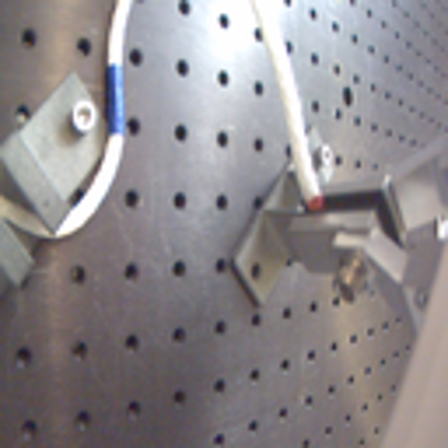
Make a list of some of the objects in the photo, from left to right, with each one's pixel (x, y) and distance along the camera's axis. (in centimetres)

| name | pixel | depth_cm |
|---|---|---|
| gray metal bracket | [47, 159] | 13.2 |
| silver metal bolt | [85, 113] | 14.0 |
| white cable | [92, 201] | 13.9 |
| silver metal bolt | [323, 155] | 22.3 |

